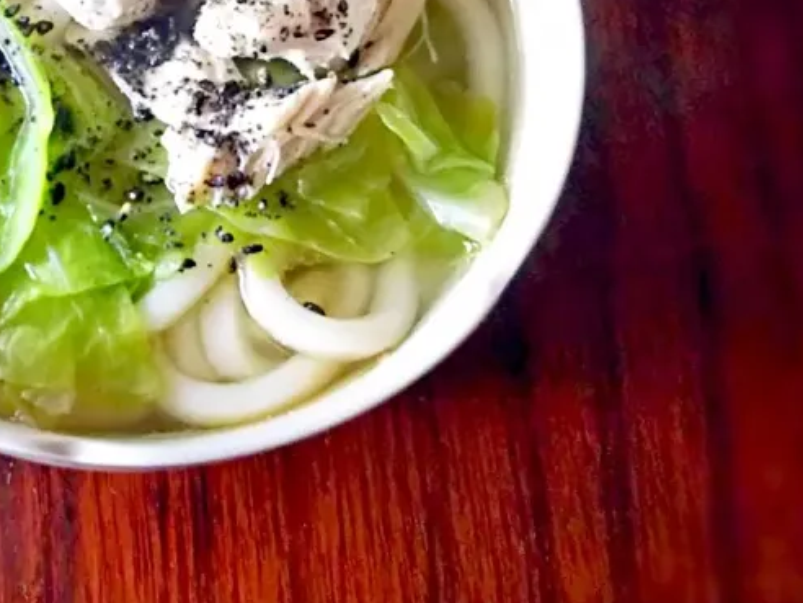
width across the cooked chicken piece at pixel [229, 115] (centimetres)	2.5
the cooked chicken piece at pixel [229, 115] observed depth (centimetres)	40.2
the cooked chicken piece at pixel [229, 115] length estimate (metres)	0.047
